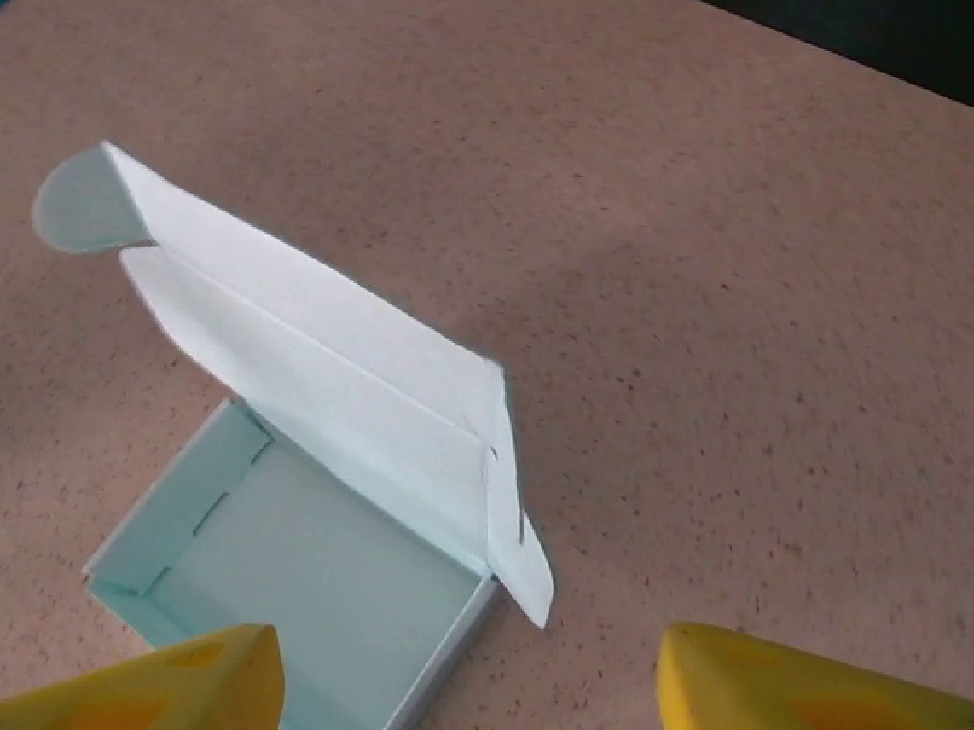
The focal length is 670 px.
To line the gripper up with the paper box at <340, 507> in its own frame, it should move 61 millimetres to the left and 119 millimetres down.
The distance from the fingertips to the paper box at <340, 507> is 246 millimetres.
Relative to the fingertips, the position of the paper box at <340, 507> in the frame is higher.
